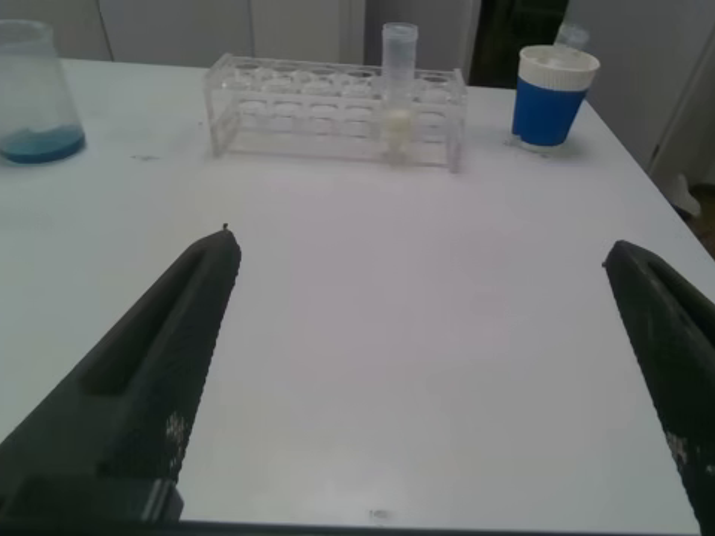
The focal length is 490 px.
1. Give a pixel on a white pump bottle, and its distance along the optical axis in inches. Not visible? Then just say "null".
null
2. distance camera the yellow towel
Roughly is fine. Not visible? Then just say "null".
null
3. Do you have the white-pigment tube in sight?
Yep.
